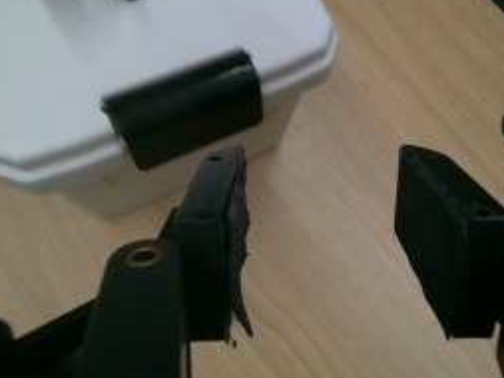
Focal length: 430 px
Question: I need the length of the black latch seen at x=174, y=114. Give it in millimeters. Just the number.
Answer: 63

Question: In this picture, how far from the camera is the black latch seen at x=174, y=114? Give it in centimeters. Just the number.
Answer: 18.1

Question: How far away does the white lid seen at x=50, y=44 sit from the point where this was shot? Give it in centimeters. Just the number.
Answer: 19.6

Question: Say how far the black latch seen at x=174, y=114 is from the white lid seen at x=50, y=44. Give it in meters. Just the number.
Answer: 0.070

